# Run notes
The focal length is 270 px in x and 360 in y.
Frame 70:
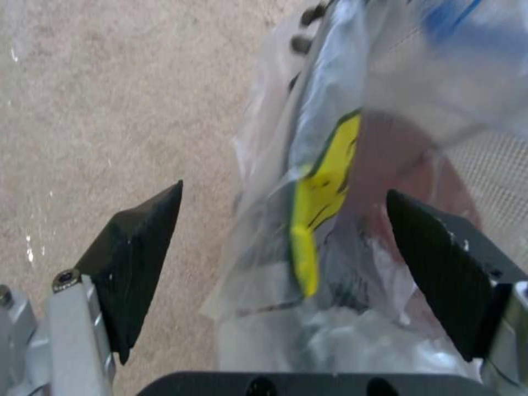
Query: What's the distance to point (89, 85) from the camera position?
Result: Looking through the camera, point (89, 85) is about 12.5 inches away.
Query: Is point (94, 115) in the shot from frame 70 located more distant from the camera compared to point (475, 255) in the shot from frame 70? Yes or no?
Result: yes
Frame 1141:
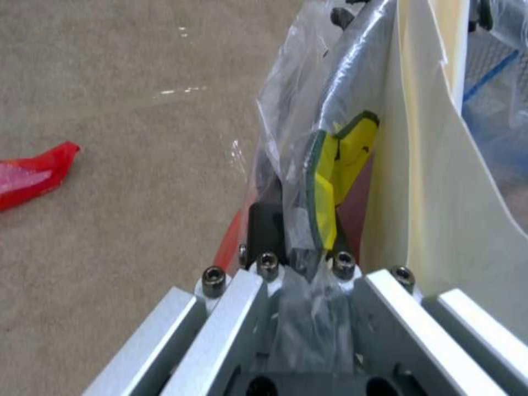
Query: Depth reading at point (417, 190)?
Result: In camera coordinates, point (417, 190) has a depth of 4.8 inches.
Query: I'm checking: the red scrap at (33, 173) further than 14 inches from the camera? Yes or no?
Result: yes
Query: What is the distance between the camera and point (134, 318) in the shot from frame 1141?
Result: The distance from the camera to point (134, 318) in the shot from frame 1141 comes out to 17.0 inches.
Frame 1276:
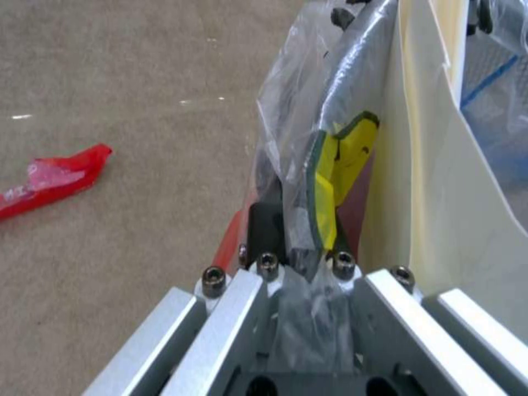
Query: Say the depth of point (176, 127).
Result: The distance from the camera to point (176, 127) comes out to 23.9 inches.
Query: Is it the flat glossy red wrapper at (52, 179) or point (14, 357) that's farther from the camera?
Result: Seen from the camera, of the flat glossy red wrapper at (52, 179) and point (14, 357) the further one is the flat glossy red wrapper at (52, 179).
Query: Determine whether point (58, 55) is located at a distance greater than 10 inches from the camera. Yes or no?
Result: yes
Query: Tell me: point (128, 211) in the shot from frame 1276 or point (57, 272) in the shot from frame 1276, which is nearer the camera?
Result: Comparing point (128, 211) in the shot from frame 1276 and point (57, 272) in the shot from frame 1276, the smaller distance from the camera belongs to point (57, 272) in the shot from frame 1276.
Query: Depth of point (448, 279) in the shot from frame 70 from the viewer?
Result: From where the picture was taken, point (448, 279) in the shot from frame 70 is about 3.8 inches away.
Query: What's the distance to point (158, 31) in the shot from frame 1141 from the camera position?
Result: The camera depth at point (158, 31) in the shot from frame 1141 is 28.4 inches.
